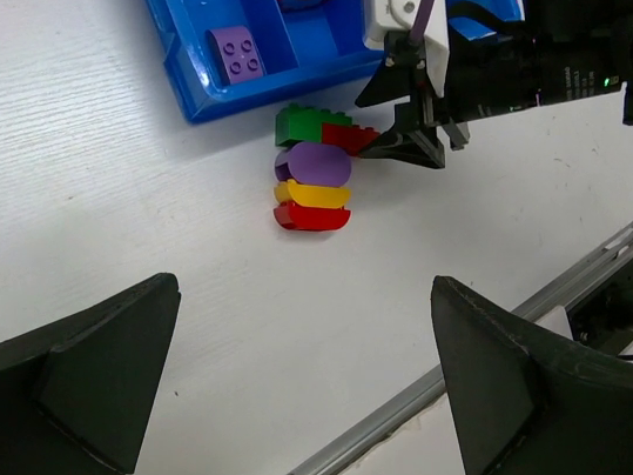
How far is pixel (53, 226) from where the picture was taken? Close to 0.341 m.
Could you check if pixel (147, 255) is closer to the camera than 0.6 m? Yes
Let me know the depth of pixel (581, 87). Depth: 0.296 m.
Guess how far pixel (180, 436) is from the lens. The depth is 0.379 m.
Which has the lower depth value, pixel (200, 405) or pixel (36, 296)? It's pixel (36, 296).
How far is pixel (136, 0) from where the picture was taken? About 0.372 m from the camera.
